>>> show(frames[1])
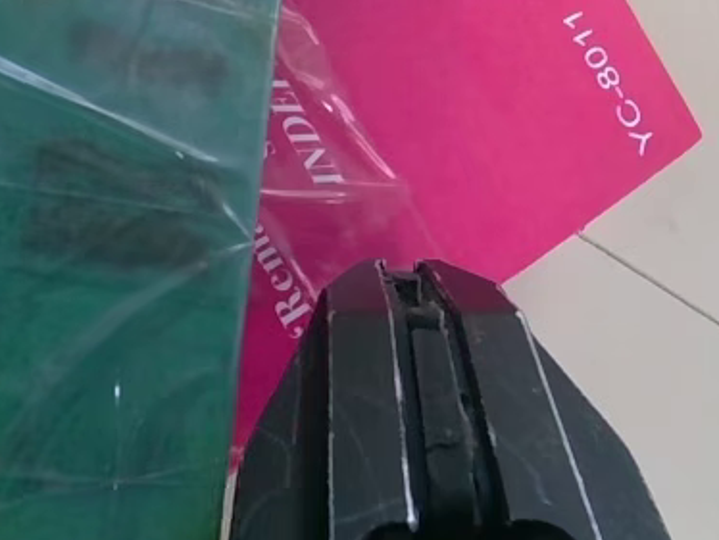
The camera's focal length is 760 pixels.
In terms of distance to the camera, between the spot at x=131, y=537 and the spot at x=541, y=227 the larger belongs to the spot at x=541, y=227.
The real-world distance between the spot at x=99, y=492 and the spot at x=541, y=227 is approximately 3in.
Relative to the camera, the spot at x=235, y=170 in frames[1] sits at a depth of 3in.
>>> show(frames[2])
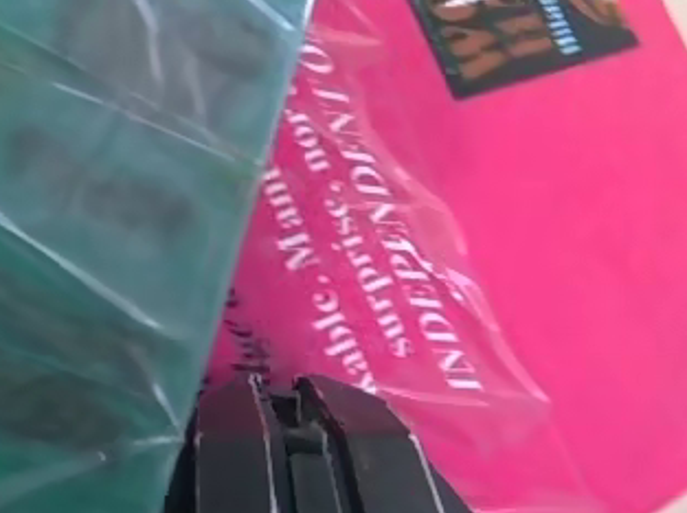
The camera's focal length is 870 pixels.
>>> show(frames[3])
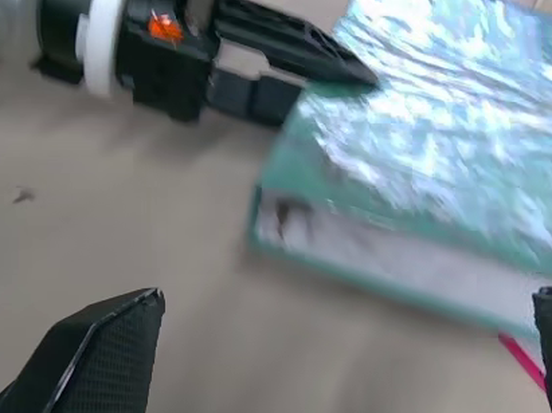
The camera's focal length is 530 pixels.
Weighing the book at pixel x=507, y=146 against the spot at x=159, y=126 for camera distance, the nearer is the book at pixel x=507, y=146.
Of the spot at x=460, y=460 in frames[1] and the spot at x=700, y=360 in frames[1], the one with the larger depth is the spot at x=700, y=360 in frames[1].
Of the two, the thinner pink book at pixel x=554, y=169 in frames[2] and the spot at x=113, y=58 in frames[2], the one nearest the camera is the spot at x=113, y=58 in frames[2].
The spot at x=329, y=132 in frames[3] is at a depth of 8in.
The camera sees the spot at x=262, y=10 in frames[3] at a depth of 9in.
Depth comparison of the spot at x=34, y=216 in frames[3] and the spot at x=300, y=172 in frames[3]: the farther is the spot at x=34, y=216 in frames[3].
